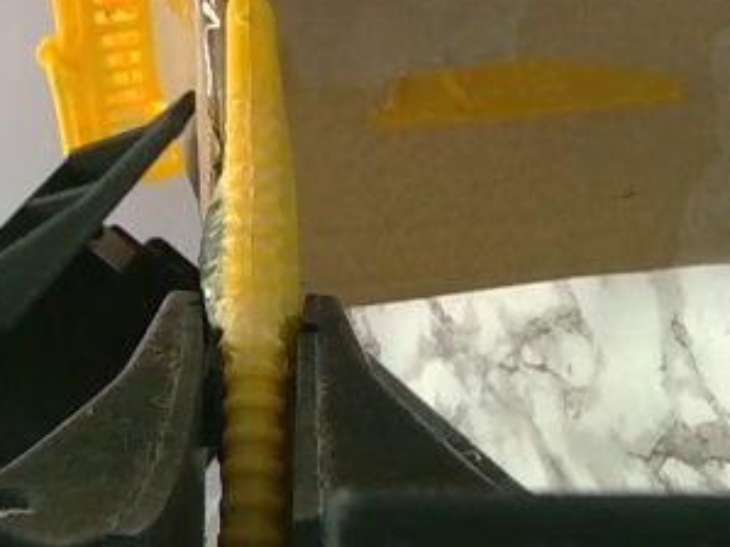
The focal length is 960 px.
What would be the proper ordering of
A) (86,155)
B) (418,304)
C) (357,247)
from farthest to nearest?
1. (418,304)
2. (86,155)
3. (357,247)

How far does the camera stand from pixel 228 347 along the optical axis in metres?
0.120

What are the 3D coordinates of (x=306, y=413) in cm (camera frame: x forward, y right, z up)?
(9.7, -0.6, -1.4)

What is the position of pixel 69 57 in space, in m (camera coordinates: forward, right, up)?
(0.595, -0.190, 0.138)

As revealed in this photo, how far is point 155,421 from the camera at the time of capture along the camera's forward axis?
0.309 ft

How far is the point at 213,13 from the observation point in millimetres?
187

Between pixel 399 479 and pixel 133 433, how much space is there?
27 mm

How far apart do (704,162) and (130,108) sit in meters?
0.489

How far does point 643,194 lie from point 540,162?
29 mm

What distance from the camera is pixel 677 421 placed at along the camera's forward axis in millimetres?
386

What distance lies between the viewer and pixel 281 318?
4.81 inches

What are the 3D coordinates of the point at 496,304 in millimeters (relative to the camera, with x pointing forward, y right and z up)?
(565, 75, -17)

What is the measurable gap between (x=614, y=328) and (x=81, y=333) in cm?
23.4

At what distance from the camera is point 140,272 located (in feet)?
1.043

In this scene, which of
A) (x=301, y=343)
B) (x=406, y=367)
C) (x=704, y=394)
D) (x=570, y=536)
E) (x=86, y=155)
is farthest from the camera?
(x=406, y=367)

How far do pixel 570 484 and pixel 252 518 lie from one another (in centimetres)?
41.9

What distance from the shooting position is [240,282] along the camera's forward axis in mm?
124

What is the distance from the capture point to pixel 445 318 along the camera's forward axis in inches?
26.29

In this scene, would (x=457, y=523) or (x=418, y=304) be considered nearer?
(x=457, y=523)

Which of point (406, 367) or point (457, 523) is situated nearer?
point (457, 523)

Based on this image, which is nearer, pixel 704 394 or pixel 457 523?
pixel 457 523

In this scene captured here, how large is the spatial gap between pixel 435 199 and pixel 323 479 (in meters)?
0.141

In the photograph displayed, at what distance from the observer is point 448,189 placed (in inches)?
8.50
